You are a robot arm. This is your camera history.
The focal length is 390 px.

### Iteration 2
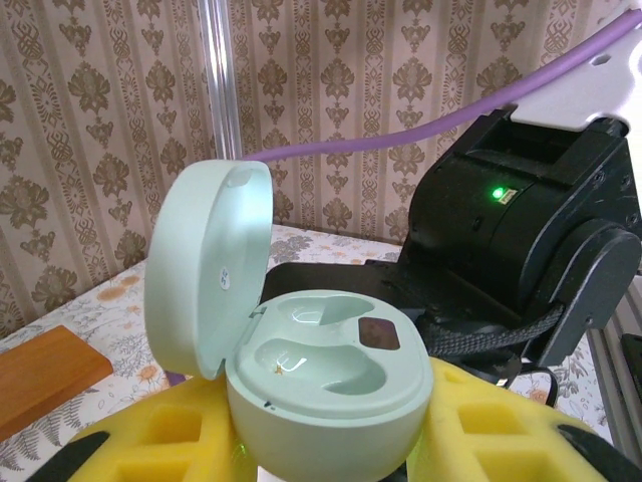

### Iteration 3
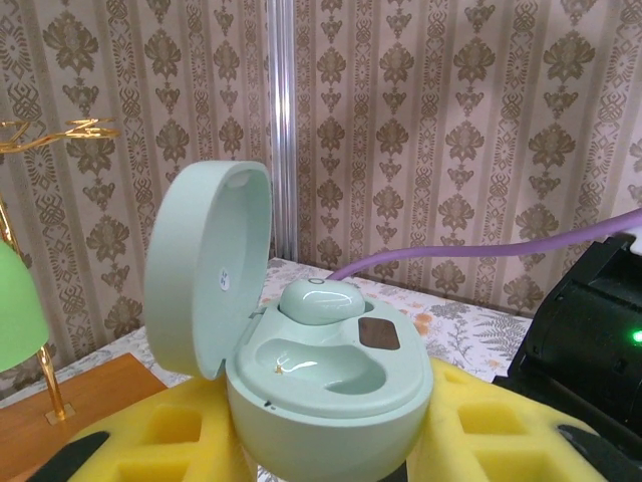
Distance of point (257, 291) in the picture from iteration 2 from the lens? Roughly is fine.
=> 10 cm
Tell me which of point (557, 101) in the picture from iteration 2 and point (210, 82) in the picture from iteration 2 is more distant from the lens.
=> Point (210, 82) in the picture from iteration 2
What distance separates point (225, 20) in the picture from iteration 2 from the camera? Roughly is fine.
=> 77 cm
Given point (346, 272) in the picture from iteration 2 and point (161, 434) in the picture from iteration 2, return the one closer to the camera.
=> Point (161, 434) in the picture from iteration 2
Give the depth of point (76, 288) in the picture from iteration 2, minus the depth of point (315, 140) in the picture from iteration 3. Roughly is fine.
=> -26 cm
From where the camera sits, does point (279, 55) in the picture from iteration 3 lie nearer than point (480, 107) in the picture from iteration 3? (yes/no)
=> No
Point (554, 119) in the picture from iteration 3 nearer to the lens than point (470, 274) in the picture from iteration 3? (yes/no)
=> Yes
